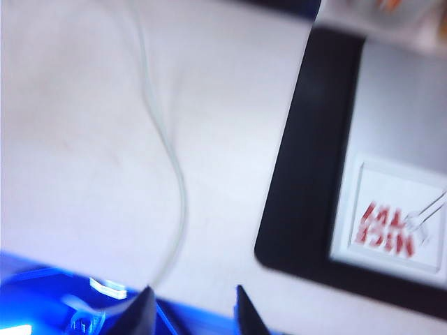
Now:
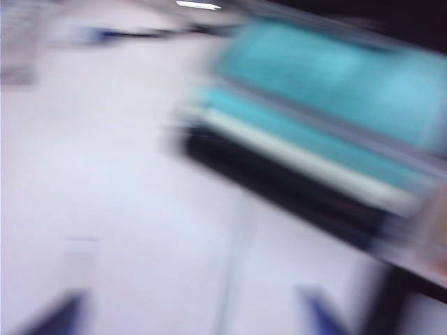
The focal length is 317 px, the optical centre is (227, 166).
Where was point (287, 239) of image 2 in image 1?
[235, 16]
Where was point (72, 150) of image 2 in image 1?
out of view
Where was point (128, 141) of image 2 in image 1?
out of view
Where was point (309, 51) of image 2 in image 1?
out of view
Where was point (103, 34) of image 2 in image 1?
out of view
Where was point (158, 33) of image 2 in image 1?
out of view
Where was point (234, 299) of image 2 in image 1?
[187, 76]
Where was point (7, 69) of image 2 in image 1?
out of view
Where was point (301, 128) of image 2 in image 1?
out of view
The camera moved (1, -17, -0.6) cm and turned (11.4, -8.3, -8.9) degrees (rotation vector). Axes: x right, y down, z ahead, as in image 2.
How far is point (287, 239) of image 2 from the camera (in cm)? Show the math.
Same point in image 1: (235, 16)
Lens distortion: small
Without the rotation = (235, 16) rotated by (-11.4, 8.3, 8.9) degrees = (297, 92)
Parallax in y = 92 - 239 = -147 px
Pixels from centre = 92 - 166 = -74 px
Depth = (focal length * move down - pixels from centre * move ahead) / parallax = (317 * (-17) - (-74) * (-0.6)) / (-147) = (-5389 - 44.4) / (-147) = -5433.4 / (-147) = 37.0 cm
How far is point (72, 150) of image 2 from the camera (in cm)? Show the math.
Same point in image 1: out of view, so can't triangulate
Depth by eye ~ 43.3 cm
